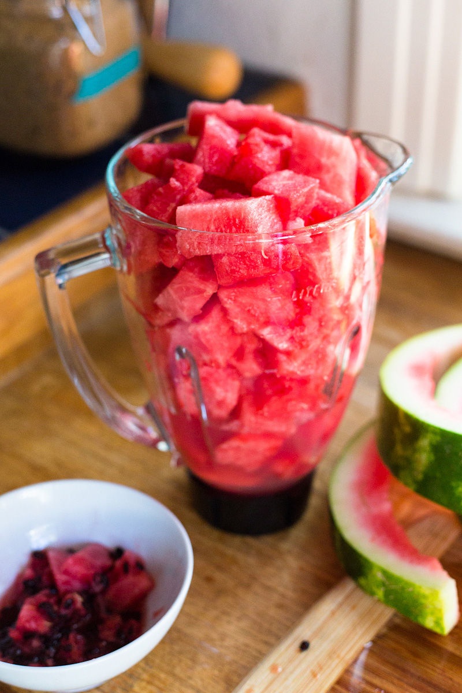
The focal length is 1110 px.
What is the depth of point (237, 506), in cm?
65.9
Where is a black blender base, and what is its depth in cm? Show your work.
Position in the image: (250, 507)
Endpoints: (195, 507), (305, 507)
Apparent size = 305 - 195 = 110 px
Physical size ≈ 6.6 cm
Depth = focal length · physical size / apparent size = 1110 · 6.6 / 110 = 66.6 cm
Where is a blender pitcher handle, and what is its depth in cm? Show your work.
Position in the image: (73, 343)
Endpoints: (54, 248), (129, 439)
Apparent size = √((129 - 54)² + (439 - 248)²) = 205 px
Physical size ≈ 12.1 cm
Depth = focal length · physical size / apparent size = 1110 · 12.1 / 205 = 65.5 cm
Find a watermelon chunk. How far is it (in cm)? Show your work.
Position in the image: (224, 224)
Endpoints: (177, 234), (276, 212)
Apparent size = √((276 - 177)² + (234 - 212)²) = 101 px
Physical size ≈ 5.1 cm
Depth = focal length · physical size / apparent size = 1110 · 5.1 / 101 = 56.0 cm
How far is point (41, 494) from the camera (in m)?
0.63
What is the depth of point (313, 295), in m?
0.57
